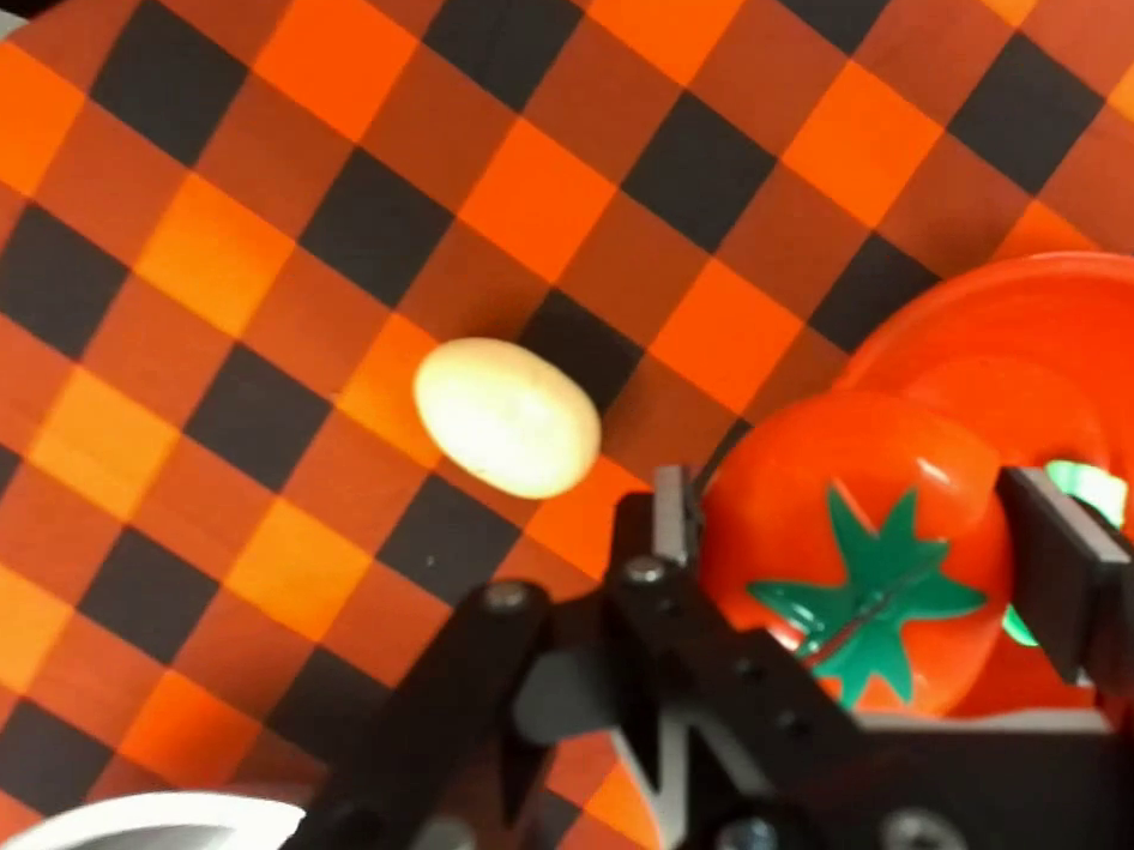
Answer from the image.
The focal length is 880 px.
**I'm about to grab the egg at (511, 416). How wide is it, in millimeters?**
43 mm

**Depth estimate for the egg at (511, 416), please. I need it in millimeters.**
275 mm

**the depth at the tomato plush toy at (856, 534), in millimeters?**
144 mm

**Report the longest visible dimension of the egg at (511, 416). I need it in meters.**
0.063 m

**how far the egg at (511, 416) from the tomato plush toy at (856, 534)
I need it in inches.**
6.1 in

